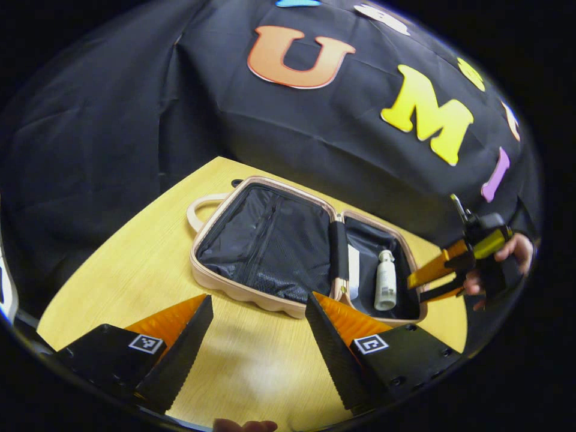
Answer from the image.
Query: Which one is deeper in the image, the point at (153,278) or the point at (335,173)?
Result: the point at (335,173)
Query: Give me the direct distance from the point at (395,207) to the point at (267,188). I need it in centimetres. Round it.
Result: approx. 48 cm
Query: Please report the distance between the lens and the point at (320,186). I need it in centimetres. Round it.
Result: approx. 63 cm
Query: Estimate the real-world distance between the point at (153,278) and the point at (413,155). I need it in centimetres. Round it.
Result: approx. 74 cm
Query: From the camera's point of view, is the point at (413,155) more than 100 cm away?
Result: no
Query: Which is the more distant of the point at (395,207) and the point at (267,188)?
Result: the point at (395,207)
Query: Length of the straight line joining the point at (279,210) and the point at (320,186) (centimetres)? Round it.
Result: approx. 28 cm
Query: For this image, determine the depth of the point at (279,210). I need it in centimetres. Round it.
Result: approx. 40 cm
